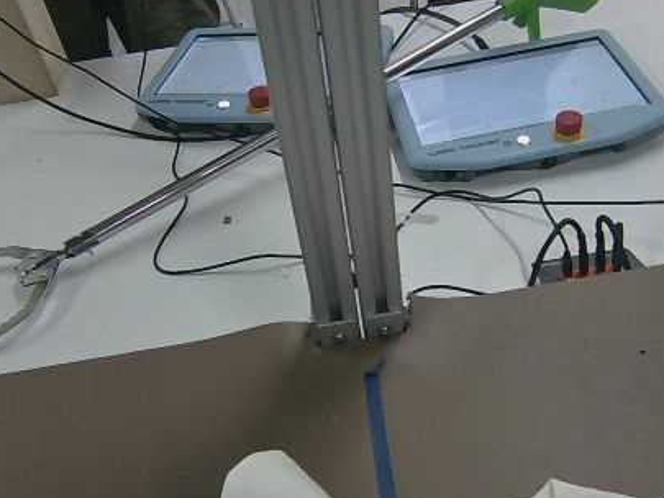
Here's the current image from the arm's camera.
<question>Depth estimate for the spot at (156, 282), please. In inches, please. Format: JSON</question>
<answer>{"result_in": 30.8}</answer>
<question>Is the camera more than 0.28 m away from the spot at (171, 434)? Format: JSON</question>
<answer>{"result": true}</answer>
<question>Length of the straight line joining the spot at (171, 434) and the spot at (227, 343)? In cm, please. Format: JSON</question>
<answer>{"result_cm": 8.3}</answer>
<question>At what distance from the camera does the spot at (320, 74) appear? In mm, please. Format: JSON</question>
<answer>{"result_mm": 409}</answer>
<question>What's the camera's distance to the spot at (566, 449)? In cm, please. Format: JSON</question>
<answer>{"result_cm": 45.5}</answer>
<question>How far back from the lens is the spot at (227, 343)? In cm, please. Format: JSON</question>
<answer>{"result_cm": 56.3}</answer>
